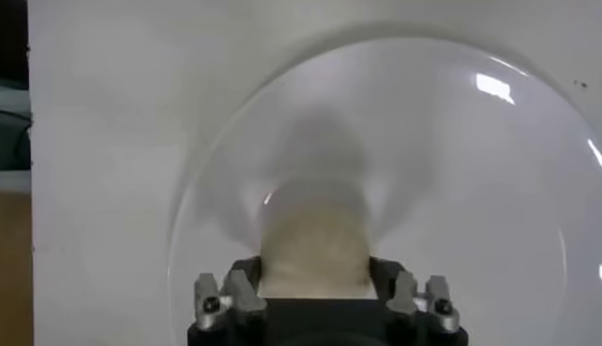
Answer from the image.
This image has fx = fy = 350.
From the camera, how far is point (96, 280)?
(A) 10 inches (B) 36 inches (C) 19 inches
(A)
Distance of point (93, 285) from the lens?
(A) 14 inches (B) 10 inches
(B)
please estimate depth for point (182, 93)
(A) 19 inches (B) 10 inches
(B)
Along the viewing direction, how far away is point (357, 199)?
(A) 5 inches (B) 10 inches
(B)
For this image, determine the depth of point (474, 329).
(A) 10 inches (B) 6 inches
(A)
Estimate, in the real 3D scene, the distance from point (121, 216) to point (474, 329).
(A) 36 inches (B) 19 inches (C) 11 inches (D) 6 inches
(C)
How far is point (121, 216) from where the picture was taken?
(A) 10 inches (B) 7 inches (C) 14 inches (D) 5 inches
(A)
